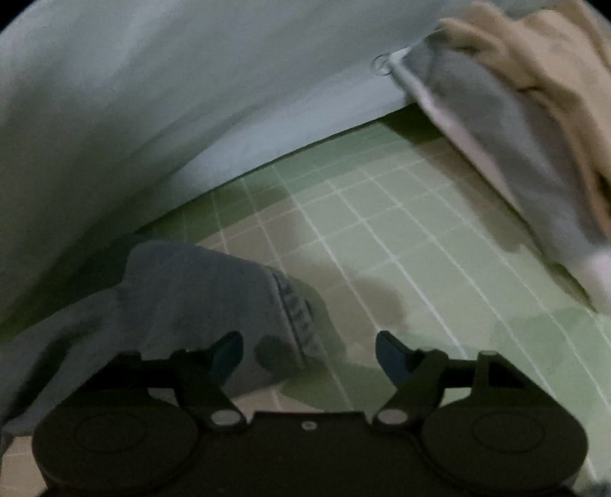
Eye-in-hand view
Point x=414, y=251 sits 7 inches from the camera.
The depth of point x=236, y=58 is 6 inches.
The depth of point x=197, y=99 is 7 inches.
